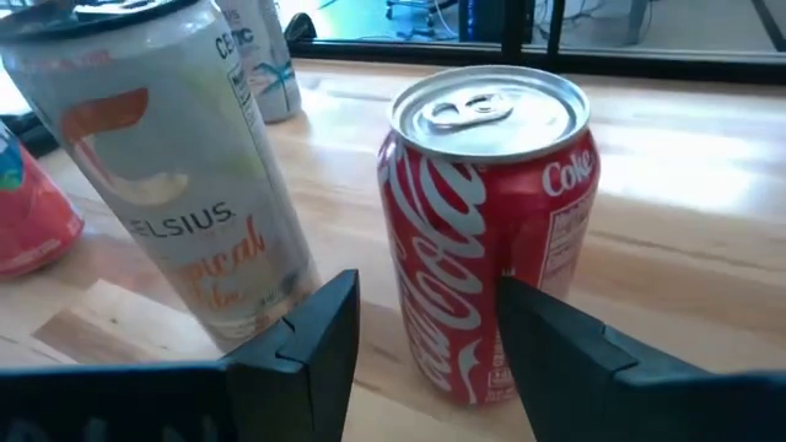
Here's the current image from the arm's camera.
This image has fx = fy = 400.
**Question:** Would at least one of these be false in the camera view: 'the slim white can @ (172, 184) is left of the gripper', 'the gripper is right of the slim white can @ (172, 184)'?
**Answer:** no

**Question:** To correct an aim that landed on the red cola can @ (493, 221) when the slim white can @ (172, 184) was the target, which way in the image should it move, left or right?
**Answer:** left

